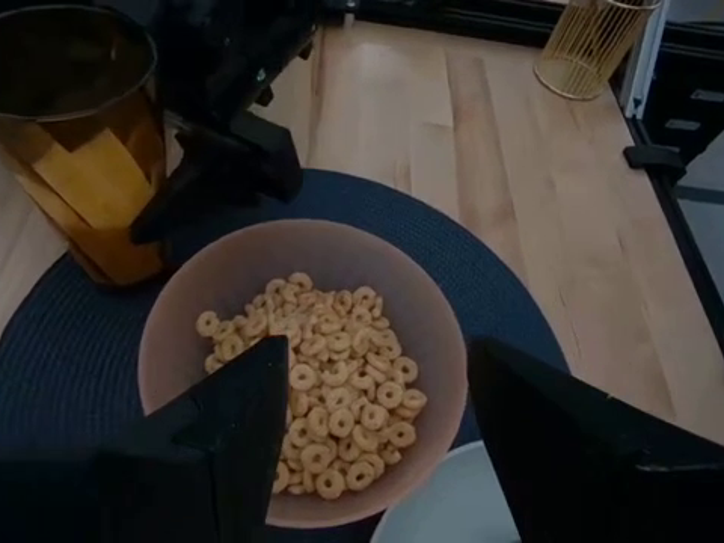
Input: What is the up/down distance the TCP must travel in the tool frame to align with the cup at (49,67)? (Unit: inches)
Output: up by 2.8
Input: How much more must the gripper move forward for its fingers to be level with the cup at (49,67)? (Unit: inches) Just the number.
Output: 7.0
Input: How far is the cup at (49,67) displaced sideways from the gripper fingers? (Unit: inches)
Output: left by 6.5
